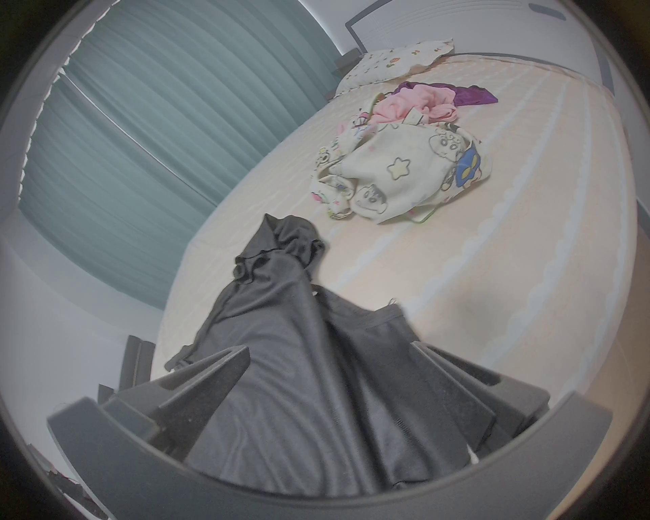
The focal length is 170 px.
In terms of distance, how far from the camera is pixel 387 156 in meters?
0.155

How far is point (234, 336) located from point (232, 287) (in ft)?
0.334

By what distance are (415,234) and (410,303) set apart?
7.8 cm

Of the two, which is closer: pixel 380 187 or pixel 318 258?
pixel 380 187

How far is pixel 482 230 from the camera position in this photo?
13.7cm

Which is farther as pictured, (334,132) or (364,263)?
(334,132)

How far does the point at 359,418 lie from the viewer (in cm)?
11.2

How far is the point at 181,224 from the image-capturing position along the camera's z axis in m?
1.336

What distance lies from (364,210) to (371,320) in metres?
0.128

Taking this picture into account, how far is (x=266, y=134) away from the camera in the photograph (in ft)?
3.952

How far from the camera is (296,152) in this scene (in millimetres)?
616

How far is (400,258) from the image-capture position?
0.179m

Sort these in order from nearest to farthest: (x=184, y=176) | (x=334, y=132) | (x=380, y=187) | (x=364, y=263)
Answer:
1. (x=380, y=187)
2. (x=364, y=263)
3. (x=334, y=132)
4. (x=184, y=176)

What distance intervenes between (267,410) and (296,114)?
5.669 feet

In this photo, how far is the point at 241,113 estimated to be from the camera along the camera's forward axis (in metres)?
1.028

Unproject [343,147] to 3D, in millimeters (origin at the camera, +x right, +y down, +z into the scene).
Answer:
(25, -145, 201)

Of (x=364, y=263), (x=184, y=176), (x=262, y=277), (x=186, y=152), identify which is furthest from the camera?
(x=184, y=176)

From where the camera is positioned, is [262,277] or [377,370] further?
[262,277]

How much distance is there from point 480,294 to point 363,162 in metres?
0.170

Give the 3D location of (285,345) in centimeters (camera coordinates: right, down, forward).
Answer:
(-4.7, 10.2, 19.7)

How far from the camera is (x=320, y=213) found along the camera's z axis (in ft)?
0.988

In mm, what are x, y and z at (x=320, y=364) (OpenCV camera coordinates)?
(-4, 104, 160)

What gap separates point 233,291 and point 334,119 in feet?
2.407
